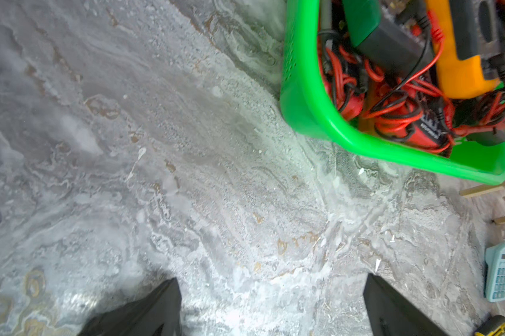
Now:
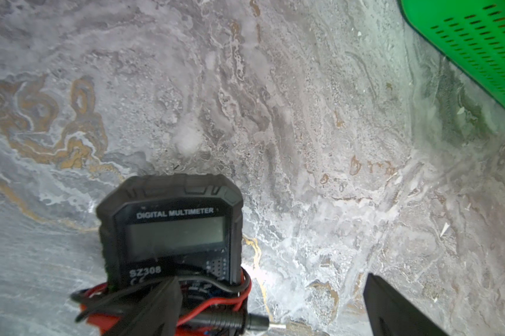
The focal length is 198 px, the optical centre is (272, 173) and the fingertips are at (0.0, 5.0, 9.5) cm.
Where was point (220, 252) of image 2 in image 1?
out of view
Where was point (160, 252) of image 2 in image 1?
out of view
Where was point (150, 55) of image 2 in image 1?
[89, 231]
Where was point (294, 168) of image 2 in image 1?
[228, 268]
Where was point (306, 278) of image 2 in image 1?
out of view
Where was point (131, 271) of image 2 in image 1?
out of view
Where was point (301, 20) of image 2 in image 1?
[210, 160]
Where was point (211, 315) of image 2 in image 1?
out of view
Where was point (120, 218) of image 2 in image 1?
out of view
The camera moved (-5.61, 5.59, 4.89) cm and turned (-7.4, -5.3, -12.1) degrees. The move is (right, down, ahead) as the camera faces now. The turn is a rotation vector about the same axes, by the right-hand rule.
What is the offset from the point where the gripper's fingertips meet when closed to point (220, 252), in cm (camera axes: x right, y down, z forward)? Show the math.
In image 1: out of view, so can't triangulate
Depth by eye ≈ 9.8 cm
Right of the camera ≈ -2.5 cm
Down from the camera ≈ 3.7 cm
From the fingertips = (right, down, depth) − fingertips = (-2.5, 3.7, 9.8) − (0.0, 5.0, 9.5) = (-2.5, -1.3, 0.3) cm
Between the fingers? maybe
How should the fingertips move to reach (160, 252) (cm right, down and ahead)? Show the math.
In image 1: out of view, so can't triangulate
Depth by eye ≈ 8.7 cm
Right of the camera ≈ -5.0 cm
Down from the camera ≈ 3.3 cm
From the fingertips = (right, down, depth) − fingertips = (-5.0, 3.3, 8.7) − (0.0, 5.0, 9.5) = (-5.0, -1.7, -0.8) cm
Between the fingers? no
